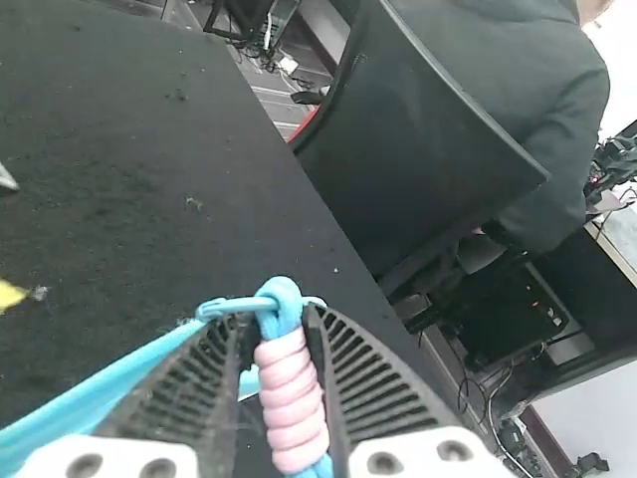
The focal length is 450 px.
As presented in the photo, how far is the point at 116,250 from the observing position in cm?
40.9

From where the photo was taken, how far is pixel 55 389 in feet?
1.041

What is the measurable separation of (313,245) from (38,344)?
30.1 cm

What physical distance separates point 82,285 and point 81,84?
25.9 centimetres

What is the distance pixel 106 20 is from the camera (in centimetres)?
59.8

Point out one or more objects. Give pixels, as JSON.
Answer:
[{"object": "dark chair", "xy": [418, 169]}]

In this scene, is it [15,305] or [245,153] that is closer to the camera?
[15,305]

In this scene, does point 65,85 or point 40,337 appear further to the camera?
point 65,85

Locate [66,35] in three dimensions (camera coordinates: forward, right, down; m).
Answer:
(0.541, -0.294, -0.240)

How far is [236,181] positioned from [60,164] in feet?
0.610

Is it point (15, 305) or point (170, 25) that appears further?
point (170, 25)

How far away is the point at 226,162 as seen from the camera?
1.817 feet

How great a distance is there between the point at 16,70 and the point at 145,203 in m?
0.200

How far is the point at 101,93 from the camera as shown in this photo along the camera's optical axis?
51.4 centimetres

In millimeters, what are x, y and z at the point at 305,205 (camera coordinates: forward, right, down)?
(582, -9, -39)

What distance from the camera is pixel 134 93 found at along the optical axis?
0.543 m

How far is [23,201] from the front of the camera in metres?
0.390

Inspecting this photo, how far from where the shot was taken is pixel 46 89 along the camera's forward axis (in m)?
0.477
